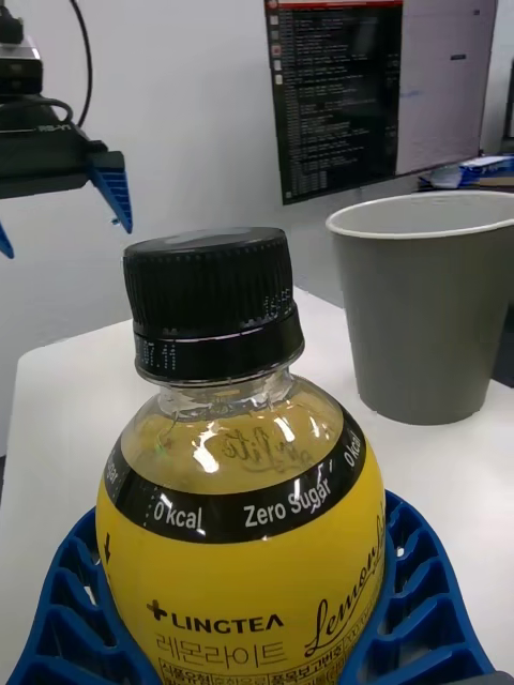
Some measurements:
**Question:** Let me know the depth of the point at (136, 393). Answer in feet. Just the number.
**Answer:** 2.1

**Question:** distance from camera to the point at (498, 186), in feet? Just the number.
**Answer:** 5.9

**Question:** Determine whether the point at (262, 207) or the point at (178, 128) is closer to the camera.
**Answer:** point at (178, 128)

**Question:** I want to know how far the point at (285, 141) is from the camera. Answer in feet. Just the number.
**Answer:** 4.8

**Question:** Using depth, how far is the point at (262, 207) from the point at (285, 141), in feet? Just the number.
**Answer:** 1.4

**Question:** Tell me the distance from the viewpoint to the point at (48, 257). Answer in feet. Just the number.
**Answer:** 5.1

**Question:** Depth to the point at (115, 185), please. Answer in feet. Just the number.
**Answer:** 1.4

